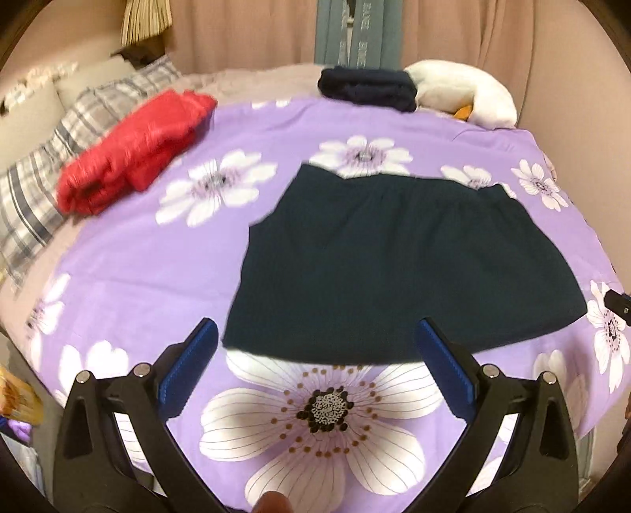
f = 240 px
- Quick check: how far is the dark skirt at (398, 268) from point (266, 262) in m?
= 0.164
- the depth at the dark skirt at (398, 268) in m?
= 0.294
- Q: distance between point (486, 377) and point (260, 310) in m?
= 0.225
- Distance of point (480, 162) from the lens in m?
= 0.549
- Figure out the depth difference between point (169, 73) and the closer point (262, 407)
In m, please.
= 0.596
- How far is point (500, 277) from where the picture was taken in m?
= 0.275
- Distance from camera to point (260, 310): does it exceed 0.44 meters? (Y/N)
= N
